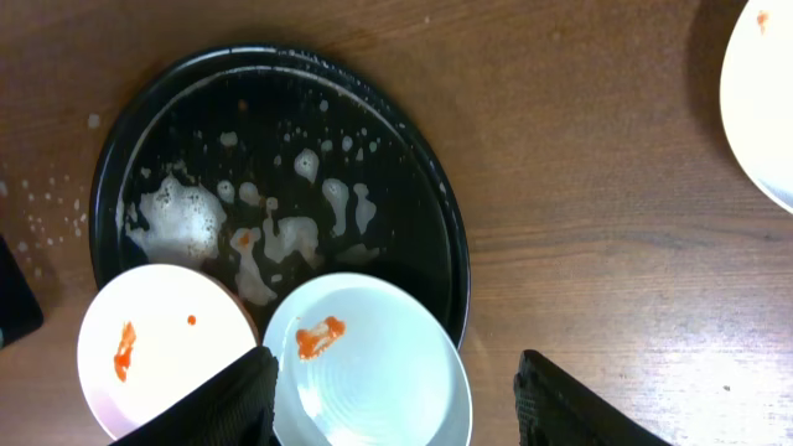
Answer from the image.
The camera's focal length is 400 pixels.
The distance from the fingertips to the white plate at (381, 392) is 10 in.
